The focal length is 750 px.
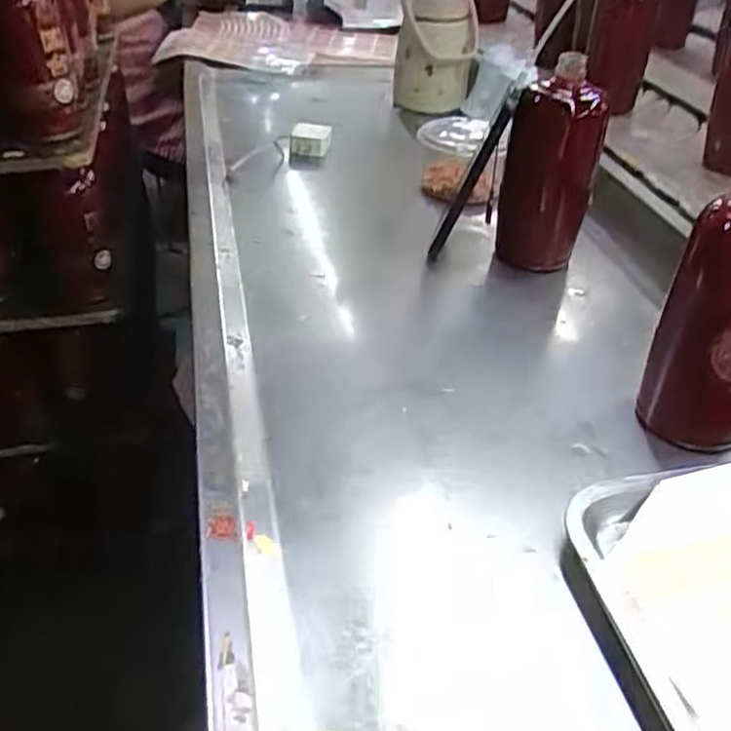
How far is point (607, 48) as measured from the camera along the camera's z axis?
1.072 m

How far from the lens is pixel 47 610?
123.0cm

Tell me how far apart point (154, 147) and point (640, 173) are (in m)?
1.013

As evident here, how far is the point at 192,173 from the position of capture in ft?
2.755

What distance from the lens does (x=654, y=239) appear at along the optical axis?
878mm

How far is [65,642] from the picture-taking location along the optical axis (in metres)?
1.259

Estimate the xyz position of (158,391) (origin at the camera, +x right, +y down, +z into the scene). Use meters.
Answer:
(-0.289, 0.036, 1.051)

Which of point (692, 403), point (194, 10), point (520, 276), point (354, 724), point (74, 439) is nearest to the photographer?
point (354, 724)

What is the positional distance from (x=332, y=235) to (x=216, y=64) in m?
0.414

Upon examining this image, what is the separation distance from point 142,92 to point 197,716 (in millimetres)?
1145

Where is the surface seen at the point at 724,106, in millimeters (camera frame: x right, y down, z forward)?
(414, -299, 870)

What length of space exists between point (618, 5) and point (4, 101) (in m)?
0.822

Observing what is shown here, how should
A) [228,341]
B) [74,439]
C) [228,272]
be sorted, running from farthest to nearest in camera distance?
[74,439], [228,272], [228,341]

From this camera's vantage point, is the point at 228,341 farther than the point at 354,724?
Yes

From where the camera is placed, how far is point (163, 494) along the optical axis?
1.126 metres

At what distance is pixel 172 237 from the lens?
217.8 centimetres

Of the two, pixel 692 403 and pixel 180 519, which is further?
pixel 180 519

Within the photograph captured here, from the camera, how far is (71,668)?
127.8cm

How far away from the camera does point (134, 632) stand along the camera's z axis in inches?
49.68

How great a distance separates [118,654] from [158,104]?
3.272 feet

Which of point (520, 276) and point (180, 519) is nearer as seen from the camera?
point (520, 276)

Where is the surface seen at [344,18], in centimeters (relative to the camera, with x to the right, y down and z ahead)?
(-4.4, -72.3, 156.9)

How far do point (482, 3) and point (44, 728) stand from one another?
198.5cm
